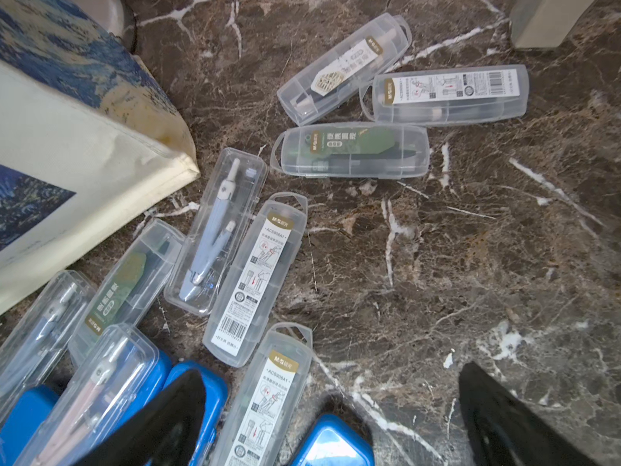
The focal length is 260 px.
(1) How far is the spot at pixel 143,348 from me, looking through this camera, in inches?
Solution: 8.6 inches
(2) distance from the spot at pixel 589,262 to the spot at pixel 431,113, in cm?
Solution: 16.6 centimeters
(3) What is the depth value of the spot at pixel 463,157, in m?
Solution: 0.219 meters
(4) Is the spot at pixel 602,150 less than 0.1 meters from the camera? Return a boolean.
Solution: false
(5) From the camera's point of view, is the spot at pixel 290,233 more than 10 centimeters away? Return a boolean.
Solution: true
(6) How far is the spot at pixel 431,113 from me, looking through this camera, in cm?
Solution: 21.4 centimeters
